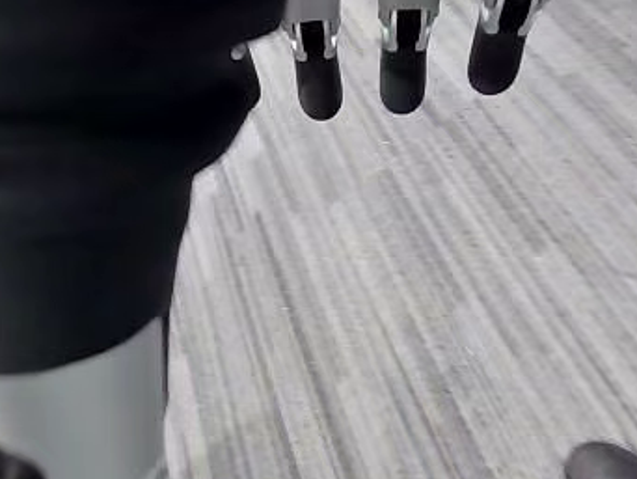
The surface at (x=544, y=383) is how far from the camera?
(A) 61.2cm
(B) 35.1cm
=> A
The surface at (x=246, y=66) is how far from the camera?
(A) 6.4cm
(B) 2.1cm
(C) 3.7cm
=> A
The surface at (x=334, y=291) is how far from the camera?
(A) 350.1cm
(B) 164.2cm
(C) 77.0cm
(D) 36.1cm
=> C
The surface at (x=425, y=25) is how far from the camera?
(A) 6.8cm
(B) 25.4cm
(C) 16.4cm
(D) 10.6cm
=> C
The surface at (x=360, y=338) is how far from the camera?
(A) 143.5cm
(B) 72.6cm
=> B
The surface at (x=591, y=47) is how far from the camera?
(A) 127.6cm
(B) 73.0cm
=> B
